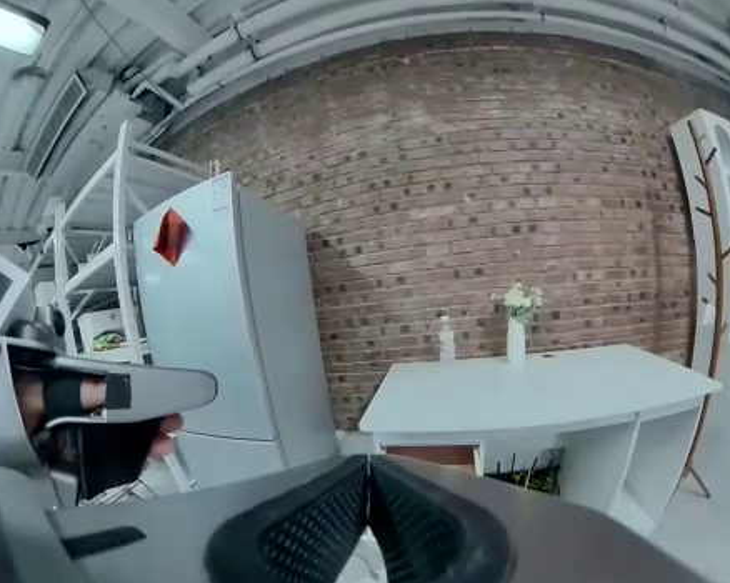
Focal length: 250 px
the spot at 497,375 depth - 84.3 centimeters
direct distance the spot at 314,377–the desk at 542,385 - 90.7 centimeters
range to the spot at 314,377 - 106.4 centimeters
additional distance the spot at 535,257 beyond the spot at 147,320 - 25.1 centimeters
